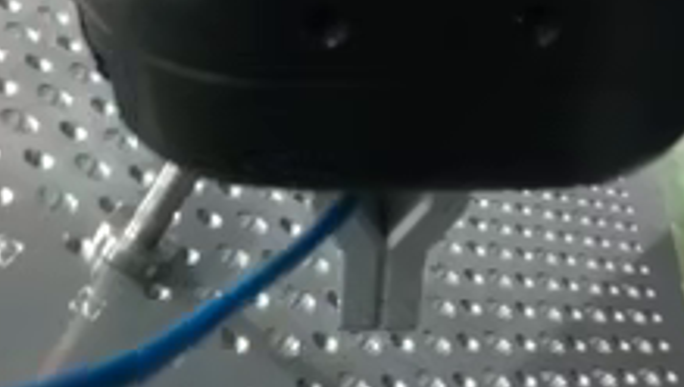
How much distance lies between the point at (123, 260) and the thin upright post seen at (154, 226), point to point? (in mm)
About 10 mm.
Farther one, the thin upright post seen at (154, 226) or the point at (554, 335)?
The point at (554, 335).
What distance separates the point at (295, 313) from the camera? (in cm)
About 22.9 cm.
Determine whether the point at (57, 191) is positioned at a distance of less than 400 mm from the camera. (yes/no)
Yes.
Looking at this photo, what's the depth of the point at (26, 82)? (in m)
About 0.242 m.
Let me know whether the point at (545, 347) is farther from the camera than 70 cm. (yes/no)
No.
